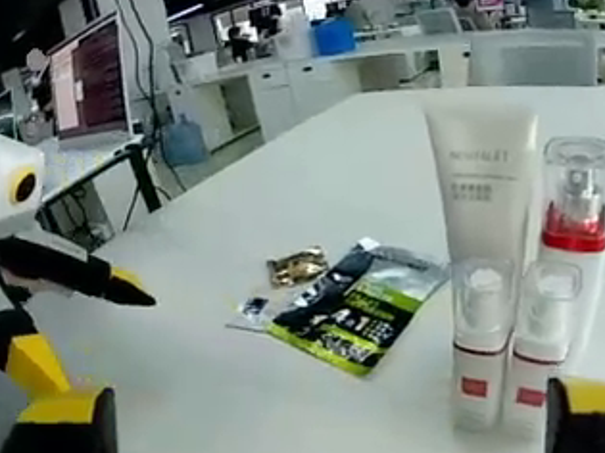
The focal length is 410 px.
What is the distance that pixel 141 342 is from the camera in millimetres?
379

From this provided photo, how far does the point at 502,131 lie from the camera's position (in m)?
0.176

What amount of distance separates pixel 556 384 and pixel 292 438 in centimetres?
20.5

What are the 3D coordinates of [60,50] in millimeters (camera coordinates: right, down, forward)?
(-546, -380, 719)

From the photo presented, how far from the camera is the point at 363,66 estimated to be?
291.2 centimetres

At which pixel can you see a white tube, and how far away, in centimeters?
(483, 200), 19.6 centimeters

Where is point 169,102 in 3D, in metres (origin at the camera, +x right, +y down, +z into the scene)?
(-1.273, -1.161, 3.571)

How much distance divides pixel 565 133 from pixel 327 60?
226.5cm

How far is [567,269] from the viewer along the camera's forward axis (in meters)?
0.155

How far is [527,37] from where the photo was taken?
3.342ft

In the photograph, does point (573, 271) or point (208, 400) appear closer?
point (573, 271)

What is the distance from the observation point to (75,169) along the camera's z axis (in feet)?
1.997

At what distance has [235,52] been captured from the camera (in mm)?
3709

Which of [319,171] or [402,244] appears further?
[319,171]

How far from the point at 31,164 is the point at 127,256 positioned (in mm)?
367

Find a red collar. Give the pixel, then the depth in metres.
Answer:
(575, 229), 0.164 metres

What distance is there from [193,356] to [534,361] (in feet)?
0.938

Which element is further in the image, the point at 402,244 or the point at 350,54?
the point at 350,54

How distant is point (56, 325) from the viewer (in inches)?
17.30
